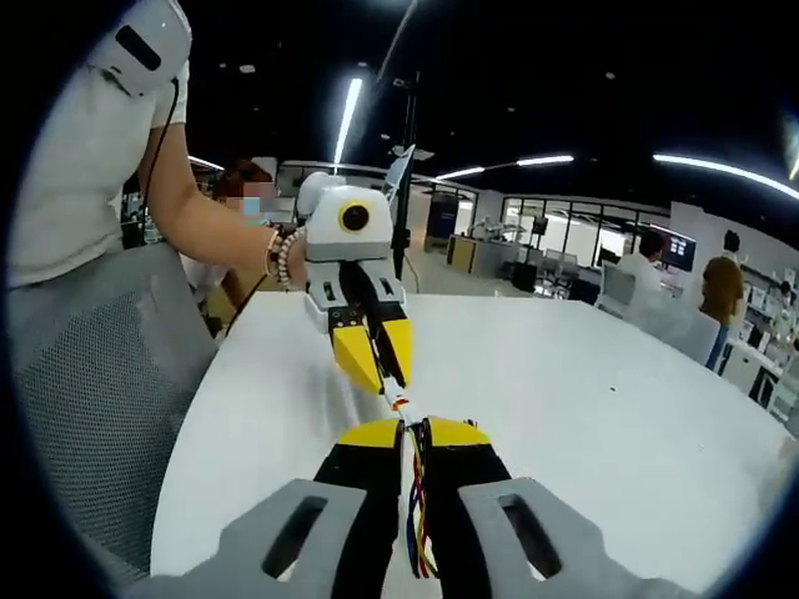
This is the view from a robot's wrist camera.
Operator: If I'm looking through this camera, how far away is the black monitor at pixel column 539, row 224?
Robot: 4310mm
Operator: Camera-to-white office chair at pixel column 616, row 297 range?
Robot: 1665mm
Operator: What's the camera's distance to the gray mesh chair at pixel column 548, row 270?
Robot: 4806mm
